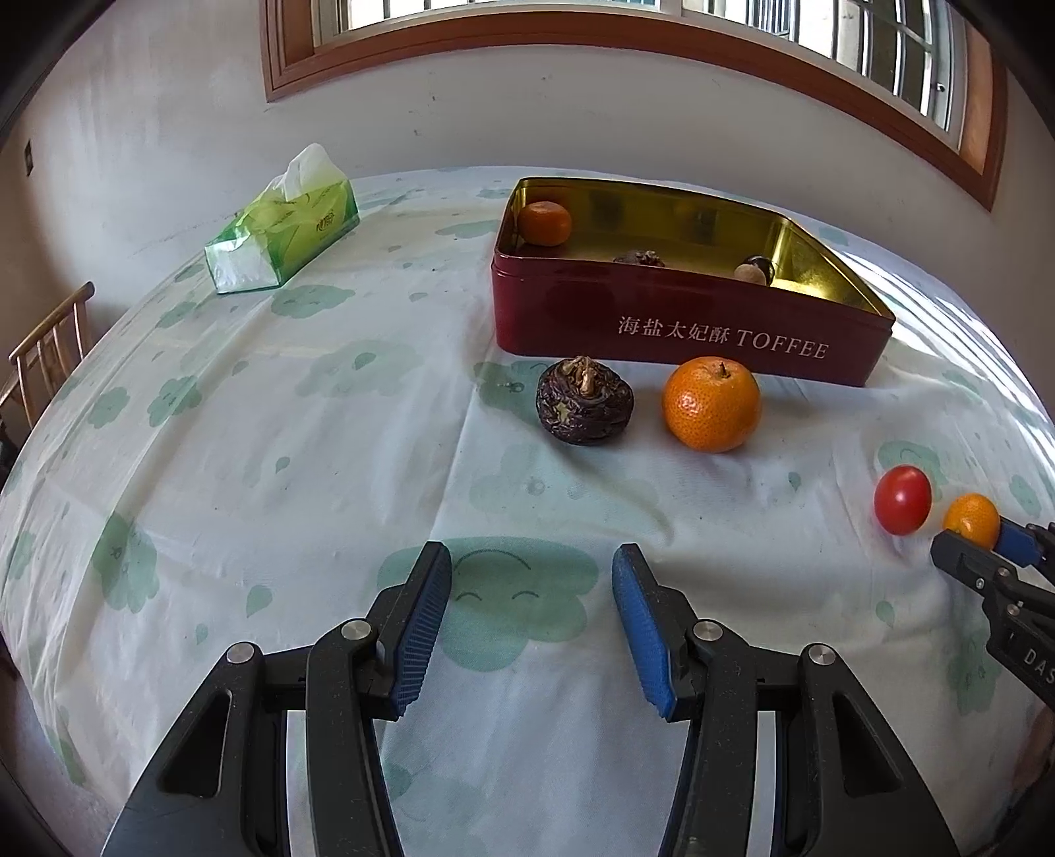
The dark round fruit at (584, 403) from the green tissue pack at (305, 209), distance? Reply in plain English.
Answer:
~30.8 cm
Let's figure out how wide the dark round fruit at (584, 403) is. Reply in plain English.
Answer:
About 3.8 cm, judging by the image.
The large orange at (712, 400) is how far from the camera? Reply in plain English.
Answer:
13.9 cm or so.
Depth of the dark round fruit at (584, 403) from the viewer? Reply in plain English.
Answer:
Roughly 14.8 cm from the viewpoint.
